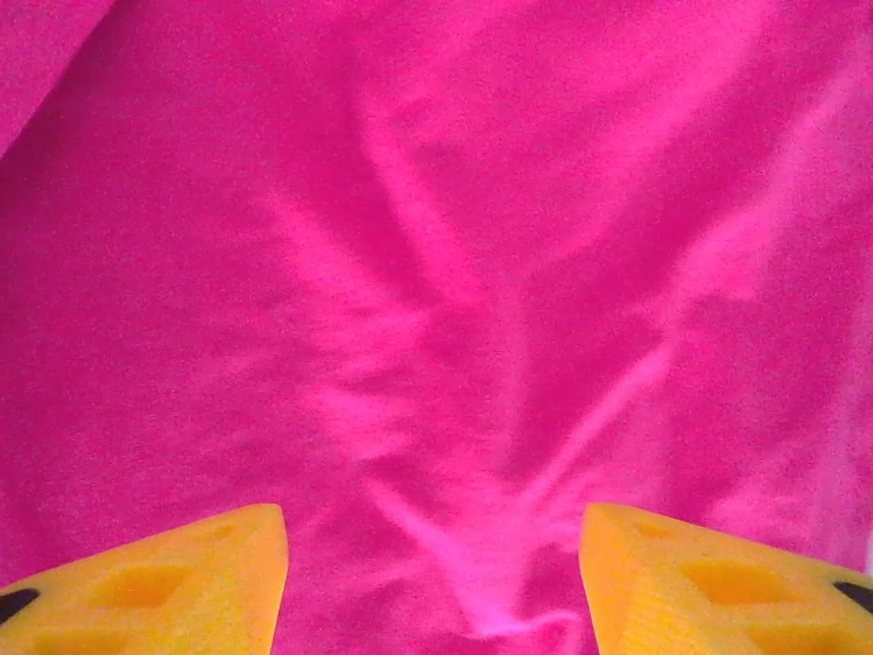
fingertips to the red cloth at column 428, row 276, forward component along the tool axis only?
0.078 meters
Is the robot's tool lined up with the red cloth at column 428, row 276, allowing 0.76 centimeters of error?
nope
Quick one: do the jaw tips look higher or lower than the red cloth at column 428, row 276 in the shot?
lower
